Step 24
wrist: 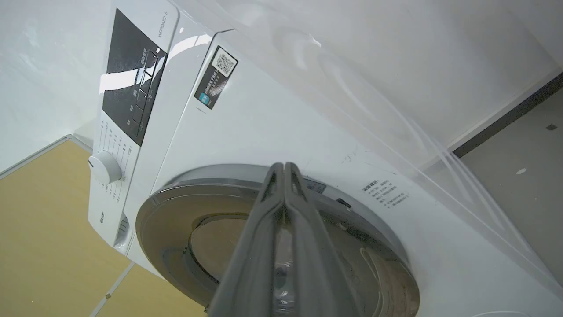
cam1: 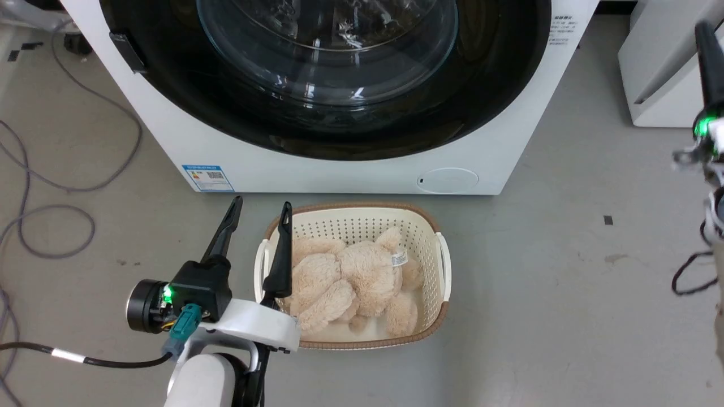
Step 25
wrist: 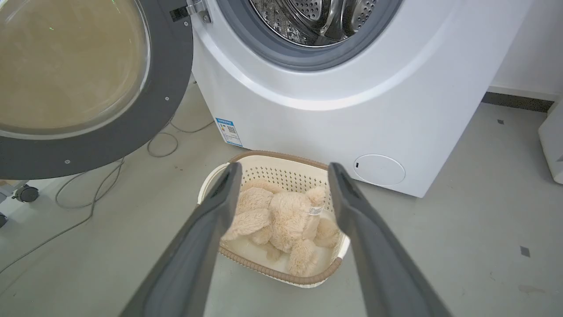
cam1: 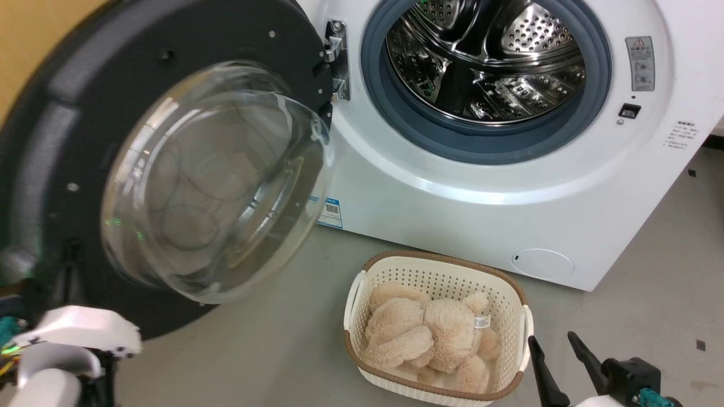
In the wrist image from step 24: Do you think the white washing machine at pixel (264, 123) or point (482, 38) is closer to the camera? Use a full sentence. Looking at the white washing machine at pixel (264, 123) and point (482, 38), what sits nearer the lens is the white washing machine at pixel (264, 123).
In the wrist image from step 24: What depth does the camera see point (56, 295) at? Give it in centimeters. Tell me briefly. Point (56, 295) is at a depth of 83.1 cm.
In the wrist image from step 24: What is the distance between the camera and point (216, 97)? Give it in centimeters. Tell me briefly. Point (216, 97) appears at a camera distance of 24.4 cm.
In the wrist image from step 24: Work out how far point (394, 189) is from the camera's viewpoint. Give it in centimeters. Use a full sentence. The distance between the camera and point (394, 189) comes out to 24.7 cm.
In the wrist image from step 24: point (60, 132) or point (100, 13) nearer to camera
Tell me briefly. Depth-wise, of point (60, 132) and point (100, 13), the nearer is point (100, 13).
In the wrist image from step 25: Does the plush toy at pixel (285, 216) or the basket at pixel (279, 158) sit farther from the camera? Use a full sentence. Looking at the plush toy at pixel (285, 216) and the basket at pixel (279, 158), the one further back is the basket.
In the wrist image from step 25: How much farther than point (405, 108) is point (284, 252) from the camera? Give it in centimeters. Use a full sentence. Behind point (405, 108), at a greater camera distance, sits point (284, 252), by 7.1 cm.
